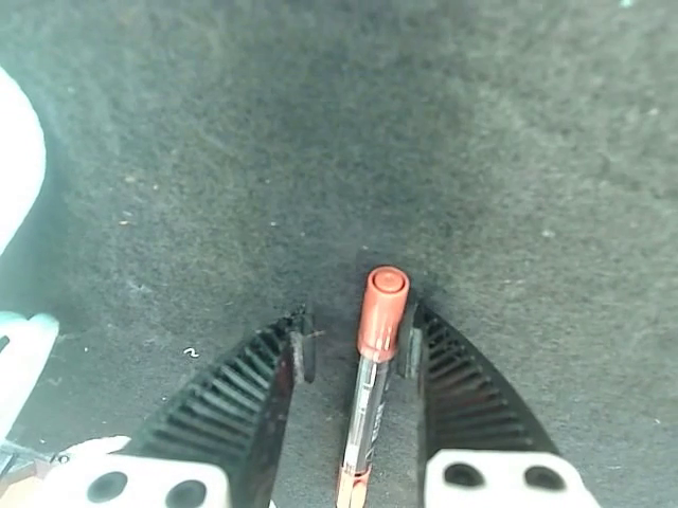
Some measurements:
Next: depth of the pen located at [366, 397] minus depth of the red cap located at [381, 307]. I need it in millimeters. 23 mm
I'd like to know how much farther point [137, 298] is than point [230, 218] from where the camera is. I need it in millimeters. 26 mm
From the camera, how far is point [625, 445], in millimeters? 149 mm
What's the range from the camera to point [466, 150], in millimeters? 95 mm
